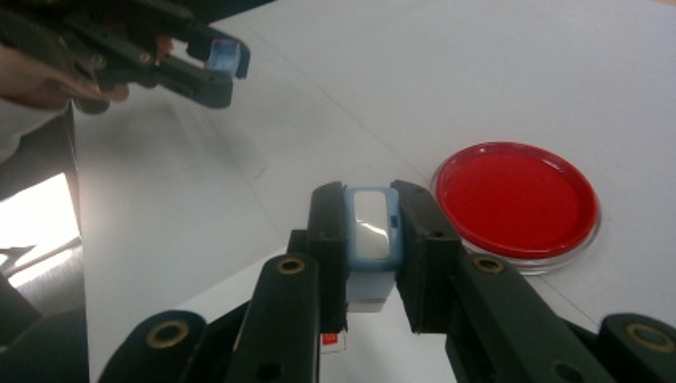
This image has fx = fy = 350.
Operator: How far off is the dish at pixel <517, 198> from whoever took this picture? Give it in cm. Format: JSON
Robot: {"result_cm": 17.6}
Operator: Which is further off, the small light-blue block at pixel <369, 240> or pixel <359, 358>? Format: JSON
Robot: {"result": "pixel <359, 358>"}
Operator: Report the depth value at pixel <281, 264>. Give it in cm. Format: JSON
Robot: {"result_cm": 7.1}
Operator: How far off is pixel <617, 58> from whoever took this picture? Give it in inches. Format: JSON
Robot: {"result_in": 10.3}
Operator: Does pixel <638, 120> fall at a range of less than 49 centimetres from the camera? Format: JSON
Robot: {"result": true}
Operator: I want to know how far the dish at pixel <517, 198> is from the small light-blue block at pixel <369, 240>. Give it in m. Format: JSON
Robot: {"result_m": 0.124}
